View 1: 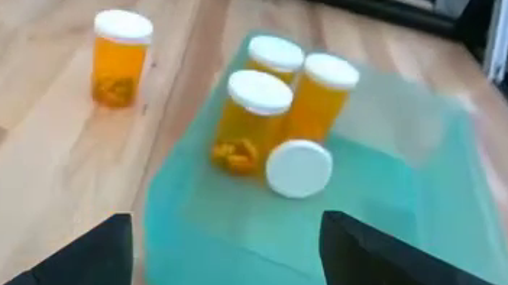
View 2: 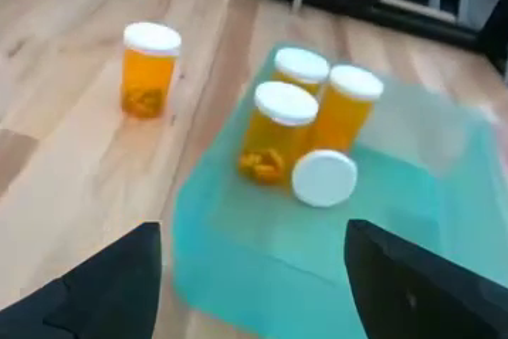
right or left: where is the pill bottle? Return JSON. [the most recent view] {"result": "left"}
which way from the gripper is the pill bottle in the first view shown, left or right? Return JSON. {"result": "left"}
